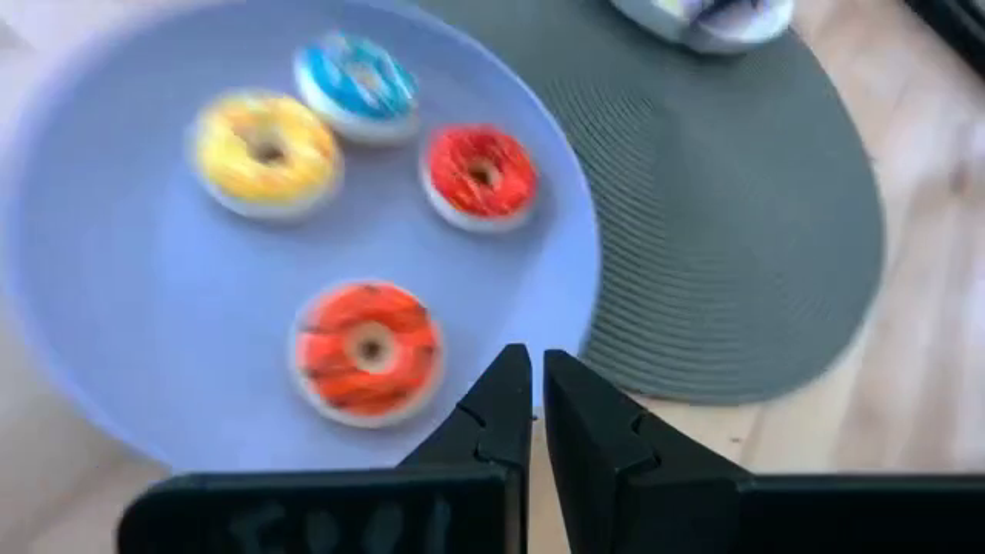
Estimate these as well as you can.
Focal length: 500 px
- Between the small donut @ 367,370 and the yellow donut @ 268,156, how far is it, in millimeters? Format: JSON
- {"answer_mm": 89}
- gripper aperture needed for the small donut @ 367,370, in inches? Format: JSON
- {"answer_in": 2.1}
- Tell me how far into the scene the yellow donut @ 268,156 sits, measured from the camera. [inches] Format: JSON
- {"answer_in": 7.3}
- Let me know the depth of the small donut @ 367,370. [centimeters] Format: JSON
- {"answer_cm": 17.6}
